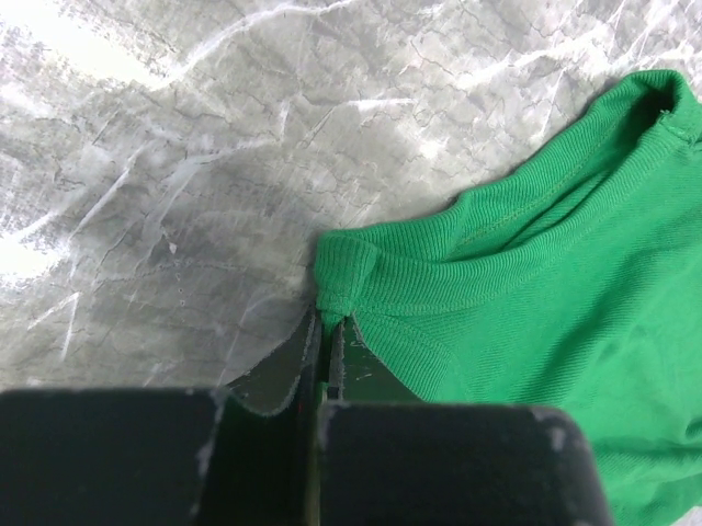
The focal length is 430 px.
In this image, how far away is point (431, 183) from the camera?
163 millimetres

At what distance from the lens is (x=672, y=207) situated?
9.06 inches

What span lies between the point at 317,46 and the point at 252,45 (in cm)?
2.0

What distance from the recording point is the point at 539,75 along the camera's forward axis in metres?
0.17

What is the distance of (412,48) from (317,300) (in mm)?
91

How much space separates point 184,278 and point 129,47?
0.06 meters

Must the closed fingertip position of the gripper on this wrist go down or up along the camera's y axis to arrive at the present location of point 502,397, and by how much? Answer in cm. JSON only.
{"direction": "down", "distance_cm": 5.0}

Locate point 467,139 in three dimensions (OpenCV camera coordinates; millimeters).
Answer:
(46, -49, 165)

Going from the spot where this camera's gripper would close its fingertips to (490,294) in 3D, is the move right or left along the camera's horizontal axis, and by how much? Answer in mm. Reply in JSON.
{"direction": "right", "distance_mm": 69}

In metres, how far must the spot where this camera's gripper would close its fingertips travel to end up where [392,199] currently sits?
0.05

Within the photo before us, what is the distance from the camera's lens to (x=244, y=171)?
12.9 cm

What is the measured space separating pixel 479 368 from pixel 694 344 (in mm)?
185

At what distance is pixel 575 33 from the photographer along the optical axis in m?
0.18

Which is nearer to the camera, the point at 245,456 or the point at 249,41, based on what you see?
the point at 245,456

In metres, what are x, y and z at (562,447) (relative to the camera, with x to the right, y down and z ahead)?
(0.016, 0.013, 0.031)

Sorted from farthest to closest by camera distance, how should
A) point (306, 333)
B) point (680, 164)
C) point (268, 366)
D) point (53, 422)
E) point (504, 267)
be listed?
point (680, 164)
point (504, 267)
point (306, 333)
point (268, 366)
point (53, 422)

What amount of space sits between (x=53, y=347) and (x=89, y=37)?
0.08m

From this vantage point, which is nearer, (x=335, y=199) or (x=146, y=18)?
(x=146, y=18)

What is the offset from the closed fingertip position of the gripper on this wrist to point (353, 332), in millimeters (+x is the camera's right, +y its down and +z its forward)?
(7, 1, -32)

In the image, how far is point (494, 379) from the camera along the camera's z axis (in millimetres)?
214

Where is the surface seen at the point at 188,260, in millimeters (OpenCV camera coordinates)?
(-48, -2, 128)

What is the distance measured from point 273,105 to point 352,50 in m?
0.03

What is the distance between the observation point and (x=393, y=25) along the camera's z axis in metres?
0.14

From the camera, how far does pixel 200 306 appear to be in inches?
5.27

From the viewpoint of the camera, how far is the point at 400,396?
7.9 cm

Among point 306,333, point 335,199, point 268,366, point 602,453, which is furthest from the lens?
point 602,453

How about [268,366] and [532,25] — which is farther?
[532,25]
